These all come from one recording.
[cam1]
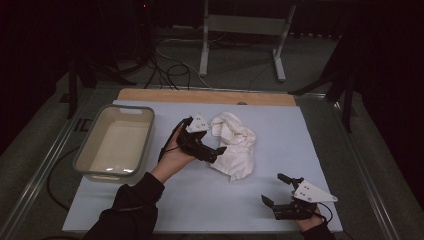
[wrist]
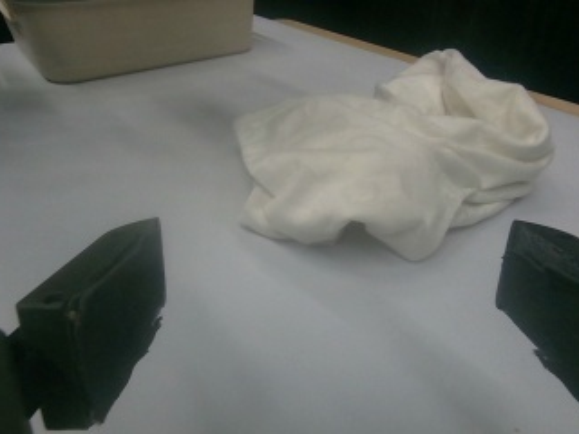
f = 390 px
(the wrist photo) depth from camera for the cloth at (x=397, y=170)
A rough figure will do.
It's roughly 20 centimeters from the lens.
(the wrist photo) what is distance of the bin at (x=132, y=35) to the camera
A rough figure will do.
40 centimeters.
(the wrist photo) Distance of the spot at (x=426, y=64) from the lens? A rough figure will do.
Roughly 33 centimeters from the viewpoint.
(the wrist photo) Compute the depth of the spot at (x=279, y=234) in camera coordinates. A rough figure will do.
Depth: 22 centimeters.
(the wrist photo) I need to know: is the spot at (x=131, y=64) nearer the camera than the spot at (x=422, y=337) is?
no
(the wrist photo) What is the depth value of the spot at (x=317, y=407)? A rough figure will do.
Around 15 centimeters.
